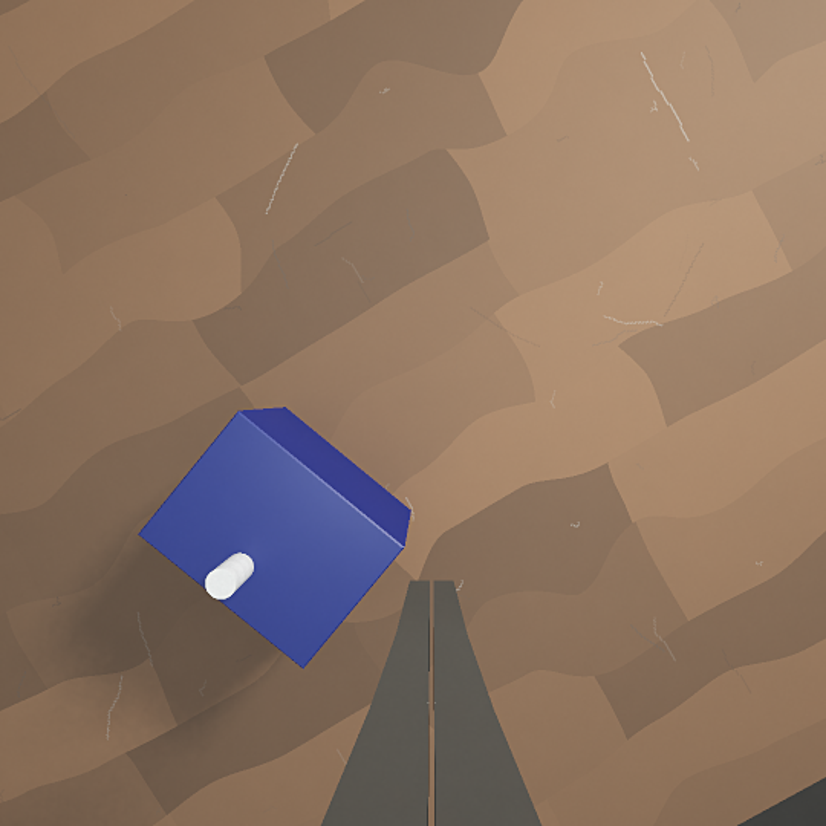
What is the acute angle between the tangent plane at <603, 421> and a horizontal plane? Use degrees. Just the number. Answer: 0
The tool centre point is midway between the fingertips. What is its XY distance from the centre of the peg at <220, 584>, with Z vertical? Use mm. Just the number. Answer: 58
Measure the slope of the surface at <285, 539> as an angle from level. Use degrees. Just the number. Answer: 0
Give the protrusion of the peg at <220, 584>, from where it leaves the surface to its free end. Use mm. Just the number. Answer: 14
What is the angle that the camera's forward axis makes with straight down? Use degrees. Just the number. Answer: 3
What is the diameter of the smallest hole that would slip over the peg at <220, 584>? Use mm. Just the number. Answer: 8
